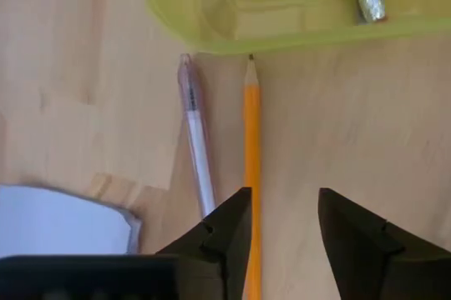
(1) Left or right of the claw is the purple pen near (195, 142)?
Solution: Left
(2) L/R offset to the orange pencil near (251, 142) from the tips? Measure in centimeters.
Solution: Left 1.6 centimeters
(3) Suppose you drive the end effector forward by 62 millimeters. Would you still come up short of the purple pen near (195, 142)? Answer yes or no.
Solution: No
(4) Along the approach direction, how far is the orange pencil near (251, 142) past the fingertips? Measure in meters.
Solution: Roughly 0.024 meters
